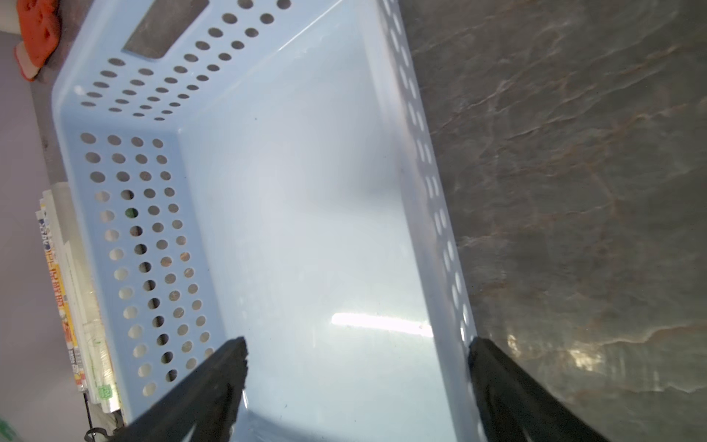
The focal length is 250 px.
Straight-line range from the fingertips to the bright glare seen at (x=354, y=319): 0.08 metres.
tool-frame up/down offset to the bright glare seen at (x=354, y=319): Down 0.05 metres.
